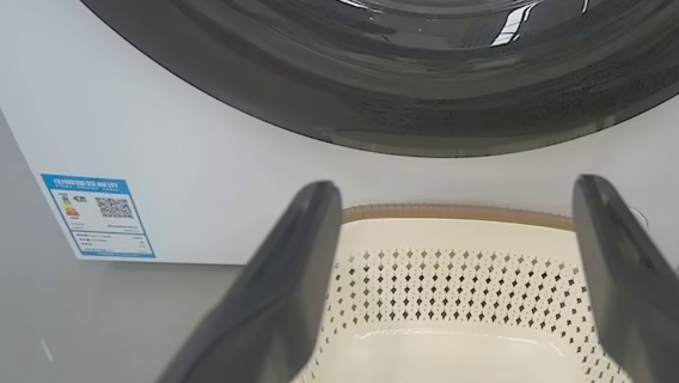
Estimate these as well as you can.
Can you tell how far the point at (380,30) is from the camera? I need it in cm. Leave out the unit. 36.5
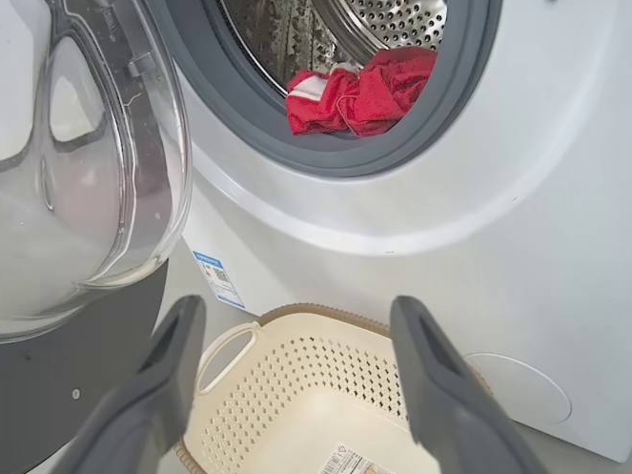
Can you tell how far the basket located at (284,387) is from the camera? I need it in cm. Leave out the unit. 59.6
